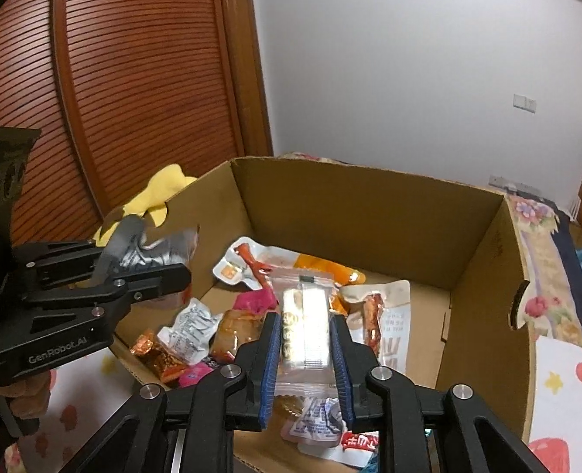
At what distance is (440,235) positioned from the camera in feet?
0.75

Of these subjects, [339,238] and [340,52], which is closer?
[339,238]

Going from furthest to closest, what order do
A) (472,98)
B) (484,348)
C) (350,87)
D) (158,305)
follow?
1. (350,87)
2. (472,98)
3. (158,305)
4. (484,348)

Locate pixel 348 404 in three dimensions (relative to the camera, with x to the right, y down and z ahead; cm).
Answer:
(1.6, 4.9, 6.6)

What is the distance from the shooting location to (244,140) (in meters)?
1.22

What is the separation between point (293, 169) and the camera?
282 millimetres

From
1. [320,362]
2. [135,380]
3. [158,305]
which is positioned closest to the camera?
[320,362]

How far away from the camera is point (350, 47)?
1.49 metres

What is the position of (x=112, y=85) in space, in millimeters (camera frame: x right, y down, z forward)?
(-571, -485, 613)

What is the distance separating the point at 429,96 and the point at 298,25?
107.7cm

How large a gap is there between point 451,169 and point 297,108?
1264 mm

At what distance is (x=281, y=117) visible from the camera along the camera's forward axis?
2.10 meters

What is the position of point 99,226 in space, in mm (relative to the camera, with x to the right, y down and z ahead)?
(-650, -44, 742)

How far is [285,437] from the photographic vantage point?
0.16 m

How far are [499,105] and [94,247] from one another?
6.488 ft

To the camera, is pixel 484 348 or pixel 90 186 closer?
pixel 484 348

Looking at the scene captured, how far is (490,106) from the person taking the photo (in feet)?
4.01

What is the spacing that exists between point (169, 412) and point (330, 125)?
2.11 metres

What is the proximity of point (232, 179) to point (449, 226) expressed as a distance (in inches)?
9.84

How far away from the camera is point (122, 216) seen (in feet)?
1.90

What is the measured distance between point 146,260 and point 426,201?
0.746ft

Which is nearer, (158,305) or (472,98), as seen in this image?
(158,305)

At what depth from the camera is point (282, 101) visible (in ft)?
6.59
